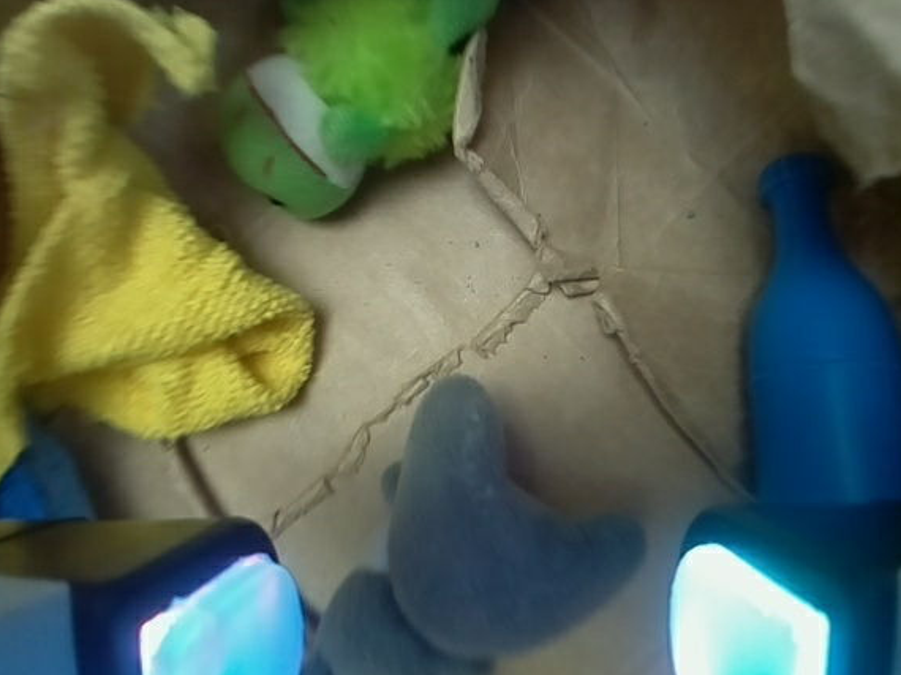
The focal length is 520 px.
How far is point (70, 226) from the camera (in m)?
0.092
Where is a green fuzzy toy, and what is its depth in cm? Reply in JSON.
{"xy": [348, 79], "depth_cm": 10.7}
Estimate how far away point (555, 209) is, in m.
0.136
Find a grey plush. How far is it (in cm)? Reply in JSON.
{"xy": [475, 546], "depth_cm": 9.1}
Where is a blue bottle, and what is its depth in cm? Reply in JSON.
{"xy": [822, 372], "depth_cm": 10.7}
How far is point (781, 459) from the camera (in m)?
0.112
